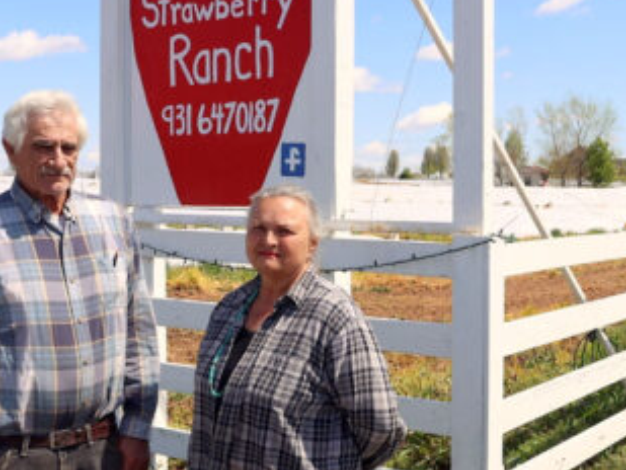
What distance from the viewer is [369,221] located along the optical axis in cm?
449

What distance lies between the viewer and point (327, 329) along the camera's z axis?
8.43ft

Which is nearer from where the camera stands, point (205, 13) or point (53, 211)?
point (53, 211)

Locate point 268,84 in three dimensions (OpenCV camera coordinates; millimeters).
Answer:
(-220, -749, 4869)

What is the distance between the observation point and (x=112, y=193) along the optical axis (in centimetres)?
560

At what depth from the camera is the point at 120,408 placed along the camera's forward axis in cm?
308

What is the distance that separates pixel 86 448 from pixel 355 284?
1184 centimetres

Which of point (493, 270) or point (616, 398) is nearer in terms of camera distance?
point (493, 270)

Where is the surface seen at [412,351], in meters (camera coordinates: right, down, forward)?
(0.44, 0.52, 4.35)

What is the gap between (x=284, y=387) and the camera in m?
2.57

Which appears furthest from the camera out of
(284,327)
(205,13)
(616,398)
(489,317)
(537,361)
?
(537,361)

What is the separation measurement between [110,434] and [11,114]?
1016mm

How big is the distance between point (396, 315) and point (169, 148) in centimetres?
550

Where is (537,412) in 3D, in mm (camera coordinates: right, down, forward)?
(1055, 831, 4556)

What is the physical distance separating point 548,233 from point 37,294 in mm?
2900

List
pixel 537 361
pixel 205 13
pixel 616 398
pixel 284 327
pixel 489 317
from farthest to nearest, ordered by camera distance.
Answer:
pixel 537 361, pixel 616 398, pixel 205 13, pixel 489 317, pixel 284 327

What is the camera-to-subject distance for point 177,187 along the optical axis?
530 cm

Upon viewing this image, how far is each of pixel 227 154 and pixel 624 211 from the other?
2742 centimetres

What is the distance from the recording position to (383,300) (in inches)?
475

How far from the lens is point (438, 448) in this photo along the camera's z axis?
5.05 meters

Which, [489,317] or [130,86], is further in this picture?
[130,86]

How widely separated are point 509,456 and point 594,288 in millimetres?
8750

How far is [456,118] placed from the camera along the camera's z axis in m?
4.23
